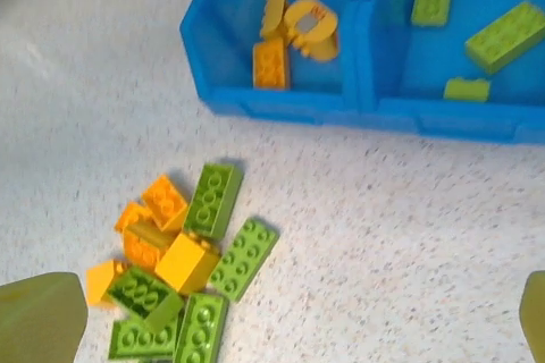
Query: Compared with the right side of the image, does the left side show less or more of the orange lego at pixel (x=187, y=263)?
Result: More
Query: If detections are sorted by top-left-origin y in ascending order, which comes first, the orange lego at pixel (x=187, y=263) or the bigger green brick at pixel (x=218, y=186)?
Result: The bigger green brick
